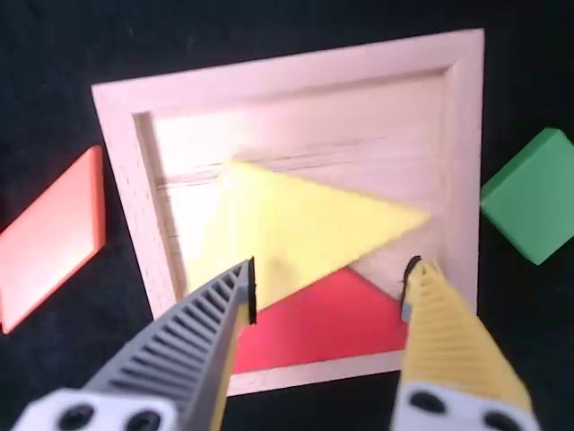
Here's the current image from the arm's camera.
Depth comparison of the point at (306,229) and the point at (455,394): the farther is the point at (306,229).
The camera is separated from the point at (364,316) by 17 centimeters.
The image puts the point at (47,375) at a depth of 17 centimeters.
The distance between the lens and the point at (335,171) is 15 centimeters.
